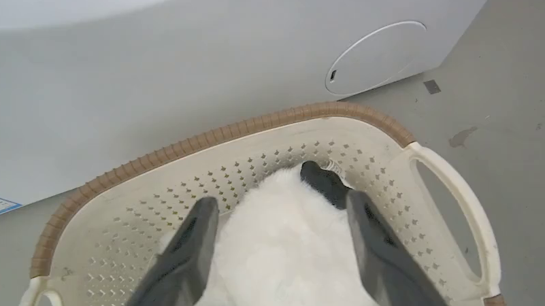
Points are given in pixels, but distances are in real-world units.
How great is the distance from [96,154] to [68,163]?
0.029m

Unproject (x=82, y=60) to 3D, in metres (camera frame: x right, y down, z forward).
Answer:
(-0.127, -0.062, 0.226)

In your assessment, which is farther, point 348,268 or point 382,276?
point 348,268

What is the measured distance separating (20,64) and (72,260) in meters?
0.145

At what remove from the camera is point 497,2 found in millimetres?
501

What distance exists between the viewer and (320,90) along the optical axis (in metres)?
0.367

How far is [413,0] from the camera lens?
0.284 metres

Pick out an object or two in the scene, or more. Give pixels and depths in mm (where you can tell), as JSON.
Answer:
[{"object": "basket", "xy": [446, 180]}, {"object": "toy", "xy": [284, 268], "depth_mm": 244}]

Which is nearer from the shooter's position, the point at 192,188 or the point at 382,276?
the point at 382,276

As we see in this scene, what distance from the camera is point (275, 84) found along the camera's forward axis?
327 mm

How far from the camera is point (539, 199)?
382mm

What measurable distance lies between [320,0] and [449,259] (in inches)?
8.42

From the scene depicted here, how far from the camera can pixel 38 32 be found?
7.81 inches

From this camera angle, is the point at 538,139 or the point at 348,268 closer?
the point at 348,268

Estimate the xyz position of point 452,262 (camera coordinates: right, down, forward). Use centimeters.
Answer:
(13.1, 8.0, 23.3)

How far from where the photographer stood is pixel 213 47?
256mm

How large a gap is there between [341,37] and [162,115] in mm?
176

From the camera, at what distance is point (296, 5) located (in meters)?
0.246
